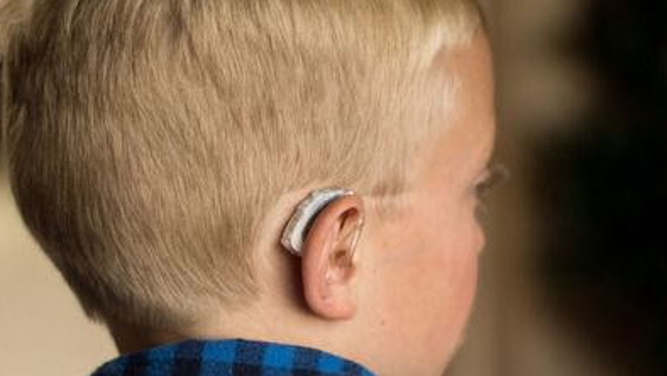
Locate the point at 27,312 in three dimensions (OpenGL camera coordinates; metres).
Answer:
(-0.91, -0.37, -4.36)

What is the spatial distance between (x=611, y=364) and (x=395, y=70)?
1906 millimetres

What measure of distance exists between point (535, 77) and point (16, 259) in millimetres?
2944

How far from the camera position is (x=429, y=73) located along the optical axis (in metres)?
0.87

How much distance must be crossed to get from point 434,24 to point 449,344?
0.72ft

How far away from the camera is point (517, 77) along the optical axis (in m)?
2.47

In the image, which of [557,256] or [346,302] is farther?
[557,256]

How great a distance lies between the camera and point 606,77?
2.42 metres

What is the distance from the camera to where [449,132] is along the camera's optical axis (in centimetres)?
90

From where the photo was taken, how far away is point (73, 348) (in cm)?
399

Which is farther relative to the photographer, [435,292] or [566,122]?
[566,122]

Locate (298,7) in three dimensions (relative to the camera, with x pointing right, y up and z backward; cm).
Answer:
(-2, 10, -83)

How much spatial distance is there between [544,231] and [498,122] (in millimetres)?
207

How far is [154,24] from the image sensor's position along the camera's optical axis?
33.4 inches

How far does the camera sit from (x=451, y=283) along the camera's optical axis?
3.07ft

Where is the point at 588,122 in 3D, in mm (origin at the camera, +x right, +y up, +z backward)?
(416, 106, -2395)

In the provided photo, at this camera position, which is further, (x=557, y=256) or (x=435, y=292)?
(x=557, y=256)

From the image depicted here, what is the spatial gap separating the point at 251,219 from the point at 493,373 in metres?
1.85

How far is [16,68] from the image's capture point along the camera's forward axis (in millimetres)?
930

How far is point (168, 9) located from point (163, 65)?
0.11 ft

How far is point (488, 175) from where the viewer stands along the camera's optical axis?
98cm
